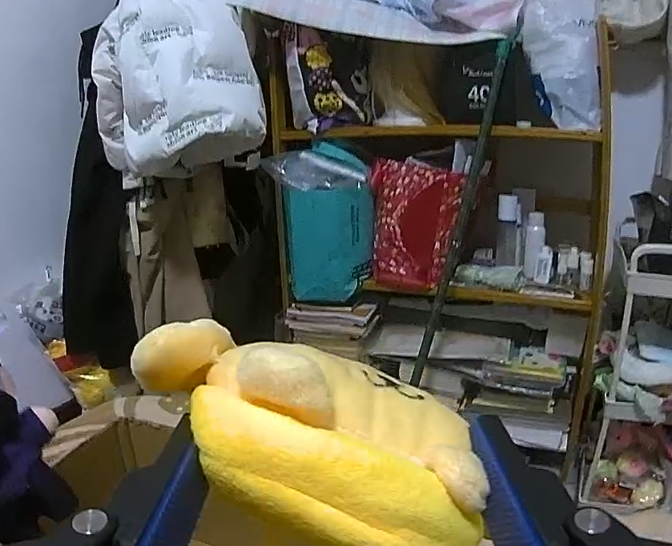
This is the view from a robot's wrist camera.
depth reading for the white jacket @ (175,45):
778 mm
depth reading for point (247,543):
310 mm
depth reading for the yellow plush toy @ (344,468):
91 mm
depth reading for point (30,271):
1115 mm
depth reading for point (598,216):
815 mm
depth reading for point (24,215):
1088 mm
